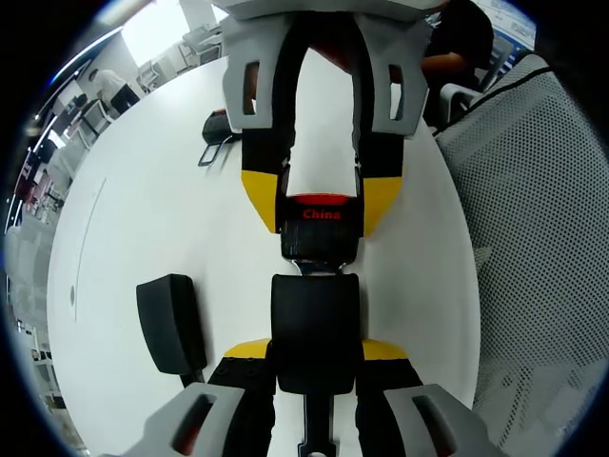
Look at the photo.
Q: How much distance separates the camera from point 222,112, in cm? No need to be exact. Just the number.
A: 17
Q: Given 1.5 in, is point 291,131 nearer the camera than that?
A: No.
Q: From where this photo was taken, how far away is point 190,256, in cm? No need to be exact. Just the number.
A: 15
